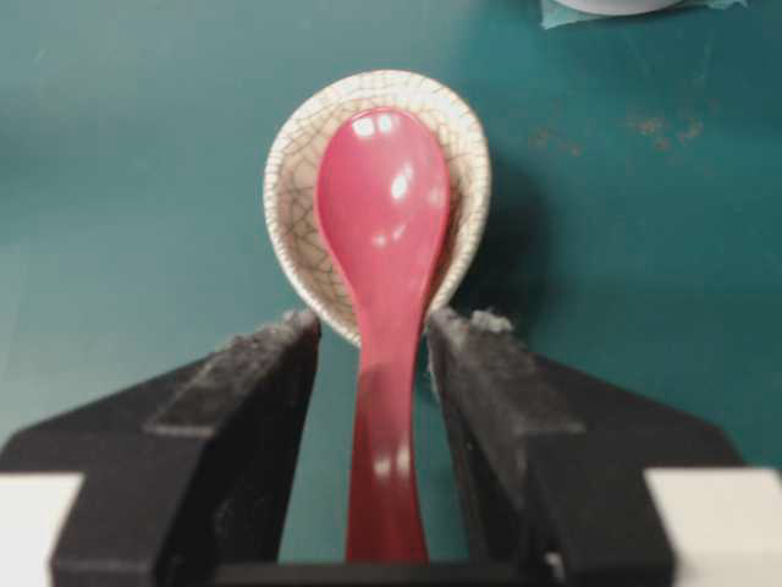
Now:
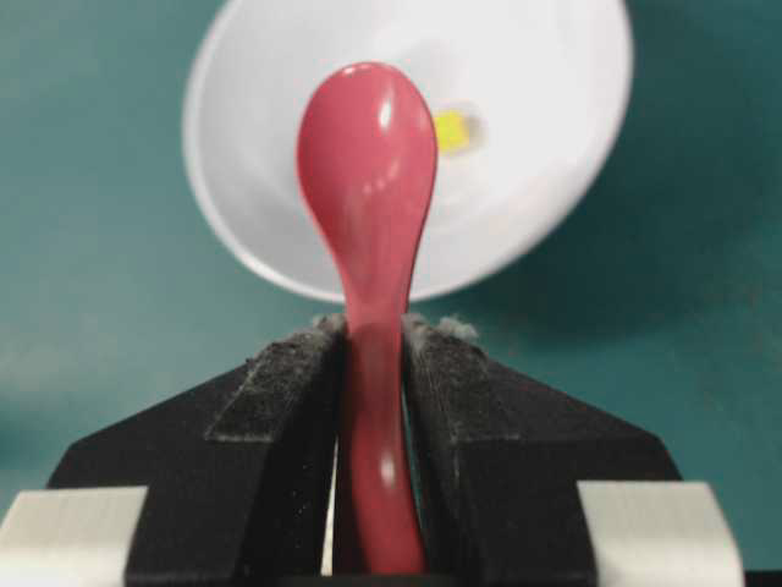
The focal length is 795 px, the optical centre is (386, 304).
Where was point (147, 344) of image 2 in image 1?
[224, 73]
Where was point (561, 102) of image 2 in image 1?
out of view
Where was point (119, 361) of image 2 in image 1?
[184, 85]
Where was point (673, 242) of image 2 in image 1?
out of view
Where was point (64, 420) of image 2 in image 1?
[96, 133]
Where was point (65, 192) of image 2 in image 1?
out of view
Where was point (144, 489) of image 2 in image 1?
on the gripper
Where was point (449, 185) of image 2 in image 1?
out of view
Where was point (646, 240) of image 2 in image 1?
out of view
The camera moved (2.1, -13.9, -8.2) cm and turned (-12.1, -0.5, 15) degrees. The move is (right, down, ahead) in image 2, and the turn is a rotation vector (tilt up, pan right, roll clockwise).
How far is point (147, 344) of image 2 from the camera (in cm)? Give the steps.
In image 1: (224, 73)
Lens distortion: small
With the camera's turn undone = (224, 73) rotated by (12.1, 0.5, -15) degrees = (136, -66)
Parallax in y = -66 - 344 = -410 px
Pixels from centre = -66 - 304 = -370 px
Depth = (focal length · move down - pixels from centre · move ahead) / parallax = (795 · (-13.9) - (-370) · (-8.2)) / (-410) = (-11050.5 - 3034) / (-410) = -14084.5 / (-410) = 34.4 cm
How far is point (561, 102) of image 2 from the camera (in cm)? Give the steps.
In image 1: out of view, so can't triangulate
Estimated depth ≈ 28.6 cm
